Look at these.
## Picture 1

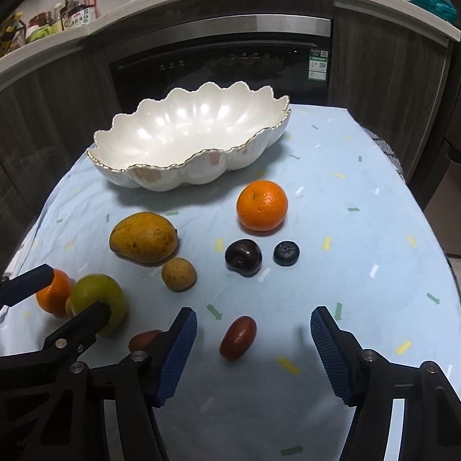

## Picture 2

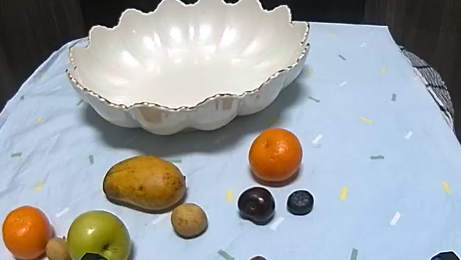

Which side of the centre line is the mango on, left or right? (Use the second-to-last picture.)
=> Left
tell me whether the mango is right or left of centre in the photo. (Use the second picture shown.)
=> Left
